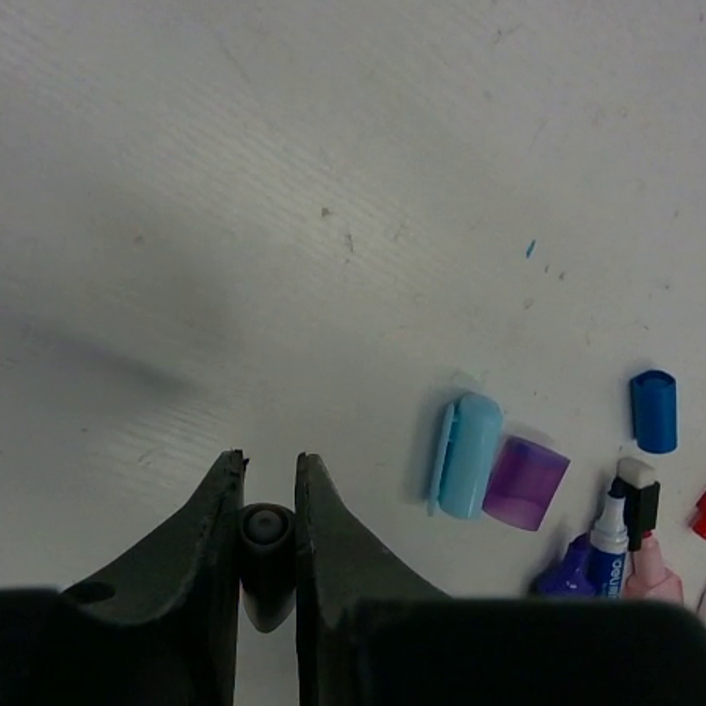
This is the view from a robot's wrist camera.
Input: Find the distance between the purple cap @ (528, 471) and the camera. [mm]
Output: 227 millimetres
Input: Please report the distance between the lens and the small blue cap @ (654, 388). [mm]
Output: 239 millimetres
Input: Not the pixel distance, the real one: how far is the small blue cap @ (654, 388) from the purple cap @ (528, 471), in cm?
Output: 6.3 centimetres
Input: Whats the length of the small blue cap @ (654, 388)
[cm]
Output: 3.3 centimetres
